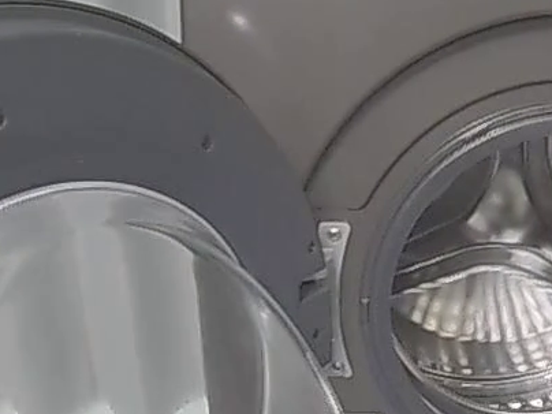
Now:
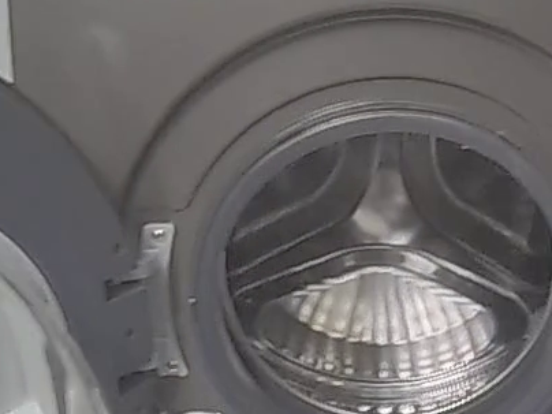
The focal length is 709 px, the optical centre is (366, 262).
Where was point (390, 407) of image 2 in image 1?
[525, 403]
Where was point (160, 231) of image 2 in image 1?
[336, 230]
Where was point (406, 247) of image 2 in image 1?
[517, 246]
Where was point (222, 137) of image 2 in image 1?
[406, 135]
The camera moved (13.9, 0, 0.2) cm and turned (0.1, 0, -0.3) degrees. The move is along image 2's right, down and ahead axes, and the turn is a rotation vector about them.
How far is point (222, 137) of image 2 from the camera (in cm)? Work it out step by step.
Match in image 1: (406, 135)
Lens distortion: small
Without the rotation = (406, 135) rotated by (-0.1, 0, 0.3) degrees = (407, 136)
Disparity in x = 407 - 222 = 185 px
Pixels from centre = 407 - 366 = 41 px
Depth = (focal length · move right - pixels from centre · move ahead) / disparity = (709 · 13.9 - 41 · 0.2) / 185 = (9855.1 - 8.2) / 185 = 9846.9 / 185 = 53.2 cm
